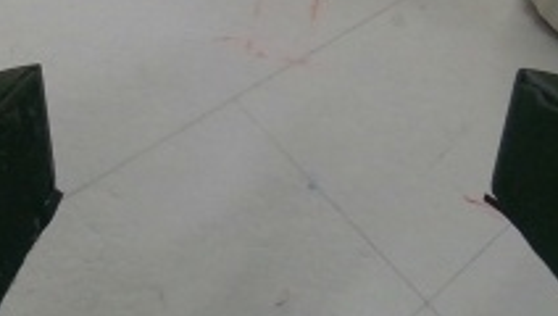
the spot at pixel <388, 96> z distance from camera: 0.210m
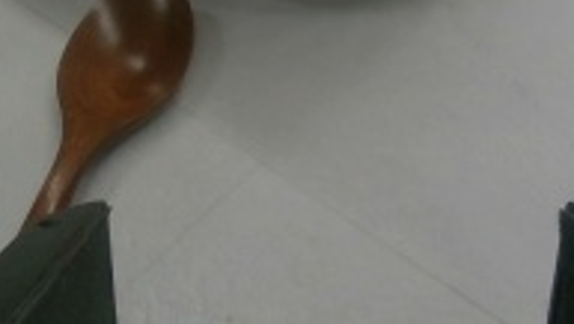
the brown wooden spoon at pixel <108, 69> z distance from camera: 0.208m
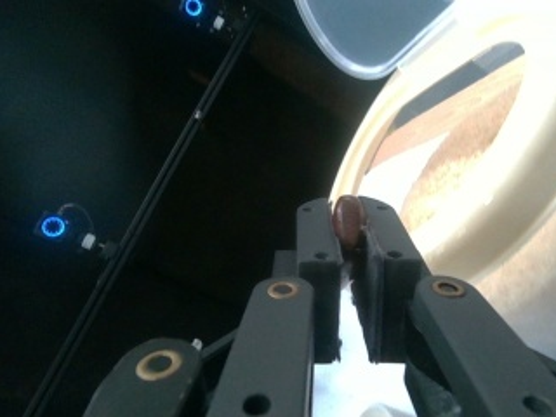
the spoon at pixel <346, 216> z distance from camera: 0.099m
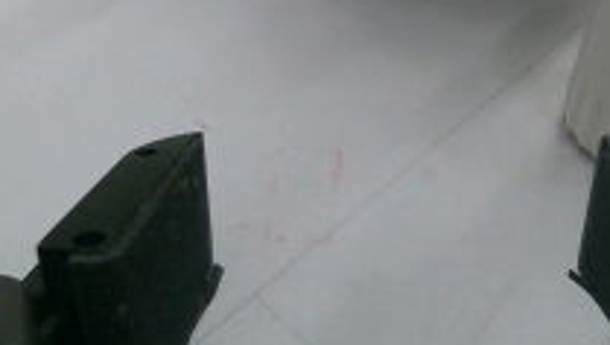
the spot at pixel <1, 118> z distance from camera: 0.262m
